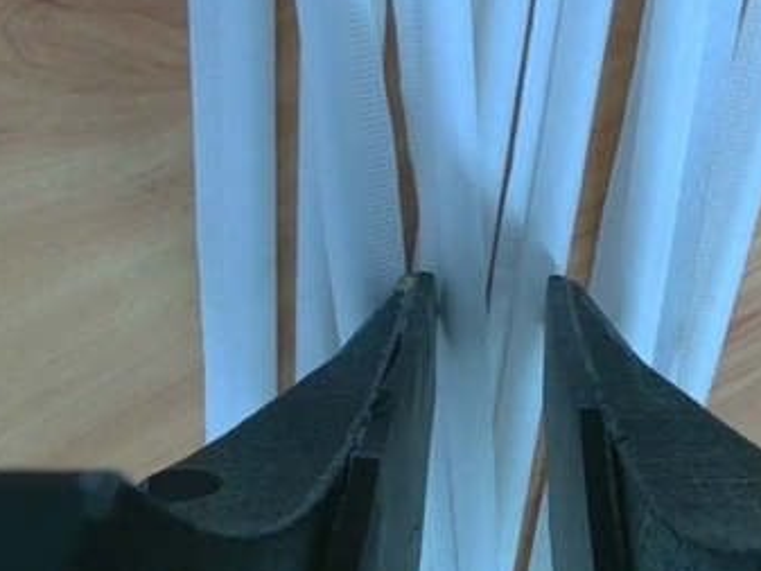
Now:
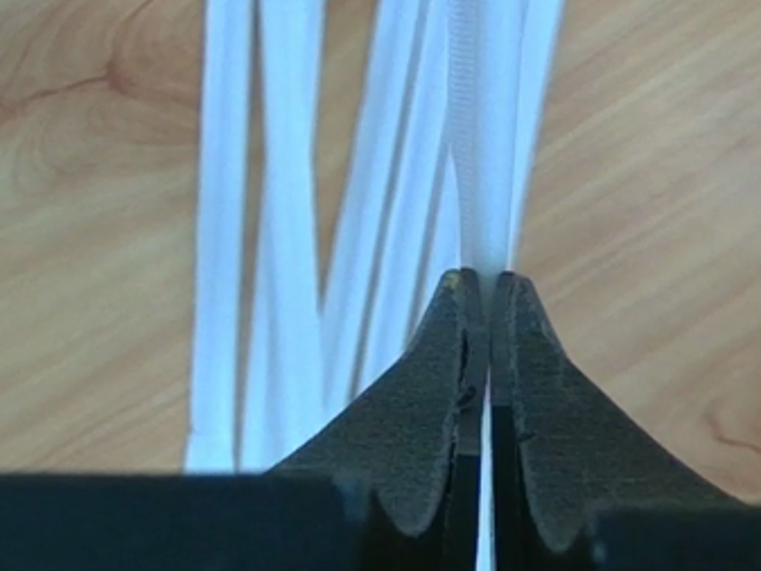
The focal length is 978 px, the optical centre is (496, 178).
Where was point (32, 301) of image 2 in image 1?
out of view
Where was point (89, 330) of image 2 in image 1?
[33, 393]
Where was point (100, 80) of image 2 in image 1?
out of view
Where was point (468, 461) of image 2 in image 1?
on the gripper
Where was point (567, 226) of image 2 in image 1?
out of view
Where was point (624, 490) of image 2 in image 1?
on the gripper
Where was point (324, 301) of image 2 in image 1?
hidden
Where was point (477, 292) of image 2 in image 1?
on the gripper
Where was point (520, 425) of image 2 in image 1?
on the gripper
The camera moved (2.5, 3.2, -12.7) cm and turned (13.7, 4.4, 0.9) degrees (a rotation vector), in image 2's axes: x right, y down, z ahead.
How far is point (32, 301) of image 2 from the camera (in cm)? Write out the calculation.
In image 1: out of view, so can't triangulate
Estimated depth ≈ 26.6 cm
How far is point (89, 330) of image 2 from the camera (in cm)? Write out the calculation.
In image 1: (33, 393)
Lens distortion: small
Corrected for the turn = (33, 393) rotated by (-13.7, -4.4, -0.9) degrees = (-105, 682)
Disparity in y = 682 - 330 = 352 px
Pixels from centre = 682 - 178 = 504 px
Depth = (focal length * move down - pixels from centre * move ahead) / disparity = (978 * 3.2 - 504 * (-12.7)) / 352 = (3129.6 - (-6400.8)) / 352 = 9530.4 / 352 = 27.1 cm
